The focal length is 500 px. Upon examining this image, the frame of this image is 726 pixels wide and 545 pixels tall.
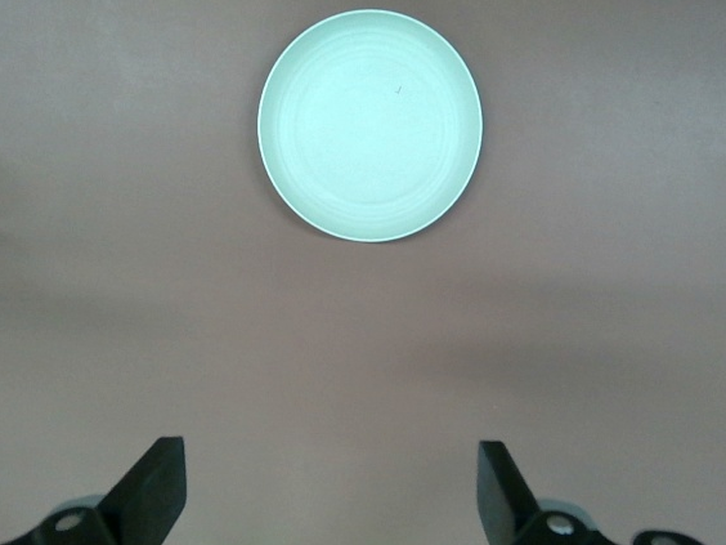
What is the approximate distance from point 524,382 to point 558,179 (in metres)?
0.237

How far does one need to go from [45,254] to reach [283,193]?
0.277 meters

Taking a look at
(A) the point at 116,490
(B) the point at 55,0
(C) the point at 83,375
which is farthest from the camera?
(C) the point at 83,375

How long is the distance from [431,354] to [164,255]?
321mm

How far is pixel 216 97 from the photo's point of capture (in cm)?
51.1

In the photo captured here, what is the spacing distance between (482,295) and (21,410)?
558 mm

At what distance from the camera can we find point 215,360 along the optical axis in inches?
22.78

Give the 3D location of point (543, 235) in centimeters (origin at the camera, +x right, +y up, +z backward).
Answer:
(20.0, 4.1, -54.7)

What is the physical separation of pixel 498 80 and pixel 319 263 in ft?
0.883

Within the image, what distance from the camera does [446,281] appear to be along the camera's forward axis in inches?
21.97

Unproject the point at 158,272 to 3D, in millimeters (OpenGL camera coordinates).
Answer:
(-226, 0, -554)

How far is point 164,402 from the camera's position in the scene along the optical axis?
1.938 feet

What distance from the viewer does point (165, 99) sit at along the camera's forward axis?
0.511 m

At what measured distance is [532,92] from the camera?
0.512m

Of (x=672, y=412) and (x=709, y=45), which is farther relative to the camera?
(x=672, y=412)

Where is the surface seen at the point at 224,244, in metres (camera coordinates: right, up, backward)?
(-0.151, 0.031, -0.547)

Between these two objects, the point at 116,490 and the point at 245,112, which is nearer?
the point at 116,490

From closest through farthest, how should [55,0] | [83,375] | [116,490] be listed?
[116,490], [55,0], [83,375]

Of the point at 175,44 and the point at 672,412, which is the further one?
the point at 672,412

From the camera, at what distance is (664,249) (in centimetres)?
55.2

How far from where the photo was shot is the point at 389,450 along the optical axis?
608 millimetres

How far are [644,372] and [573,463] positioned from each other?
14.1 cm

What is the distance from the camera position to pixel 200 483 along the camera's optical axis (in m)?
0.617
